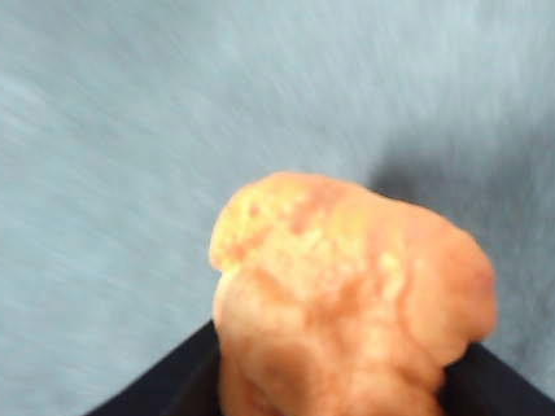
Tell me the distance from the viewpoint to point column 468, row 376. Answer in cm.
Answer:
9.0 cm
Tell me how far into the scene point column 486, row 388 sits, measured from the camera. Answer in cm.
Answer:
8.5 cm
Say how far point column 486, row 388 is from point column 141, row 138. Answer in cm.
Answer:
14.1 cm
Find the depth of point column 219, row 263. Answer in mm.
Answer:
102 mm
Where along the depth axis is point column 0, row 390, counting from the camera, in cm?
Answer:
19.7 cm
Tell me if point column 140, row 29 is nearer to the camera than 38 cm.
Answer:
Yes
